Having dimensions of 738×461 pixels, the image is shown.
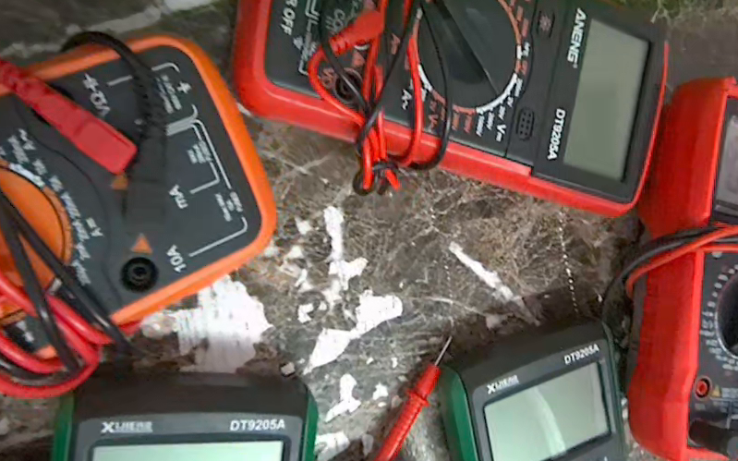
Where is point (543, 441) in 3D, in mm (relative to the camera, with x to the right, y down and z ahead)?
(81, 90, 273)

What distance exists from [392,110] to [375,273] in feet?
0.239

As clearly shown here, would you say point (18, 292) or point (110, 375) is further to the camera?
point (110, 375)

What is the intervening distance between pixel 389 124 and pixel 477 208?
0.238 feet

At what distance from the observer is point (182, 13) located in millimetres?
247

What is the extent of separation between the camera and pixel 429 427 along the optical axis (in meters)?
0.288

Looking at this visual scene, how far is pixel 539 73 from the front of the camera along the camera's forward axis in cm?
25.1

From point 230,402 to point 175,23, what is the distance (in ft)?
0.433

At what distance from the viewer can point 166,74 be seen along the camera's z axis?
0.208 meters

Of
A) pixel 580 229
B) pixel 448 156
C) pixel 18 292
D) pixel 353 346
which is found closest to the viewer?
pixel 18 292

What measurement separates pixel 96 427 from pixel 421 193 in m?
0.146

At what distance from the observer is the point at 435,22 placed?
0.773ft

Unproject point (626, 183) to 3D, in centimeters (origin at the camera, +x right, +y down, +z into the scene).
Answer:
(11.9, -2.0, 26.8)

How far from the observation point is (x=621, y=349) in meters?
0.312

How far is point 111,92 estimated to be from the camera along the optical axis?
0.203m

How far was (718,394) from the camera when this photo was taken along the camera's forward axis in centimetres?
27.0

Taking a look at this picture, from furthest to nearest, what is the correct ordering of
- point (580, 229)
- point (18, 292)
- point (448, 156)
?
1. point (580, 229)
2. point (448, 156)
3. point (18, 292)

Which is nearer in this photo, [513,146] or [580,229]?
[513,146]

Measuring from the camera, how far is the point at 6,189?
0.198 meters

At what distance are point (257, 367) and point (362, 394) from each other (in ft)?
0.153

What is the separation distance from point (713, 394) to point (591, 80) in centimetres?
14.9

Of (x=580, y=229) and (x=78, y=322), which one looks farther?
(x=580, y=229)

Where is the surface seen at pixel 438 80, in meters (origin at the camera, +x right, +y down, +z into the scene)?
(0.028, -0.054, 0.238)
